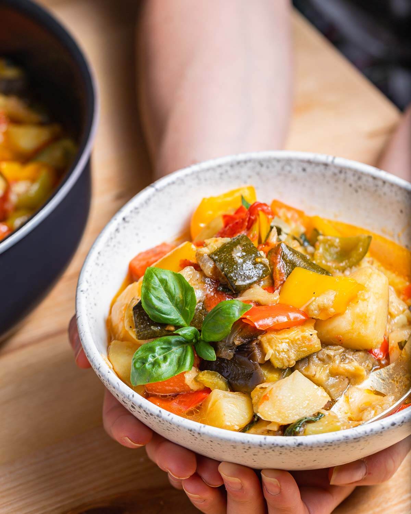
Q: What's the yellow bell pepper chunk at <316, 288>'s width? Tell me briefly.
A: The yellow bell pepper chunk at <316, 288> has a width of 2.1 cm.
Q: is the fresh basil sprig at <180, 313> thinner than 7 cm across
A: Yes
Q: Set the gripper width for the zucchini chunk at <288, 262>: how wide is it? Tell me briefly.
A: Measured across, the zucchini chunk at <288, 262> comes to 2.1 cm.
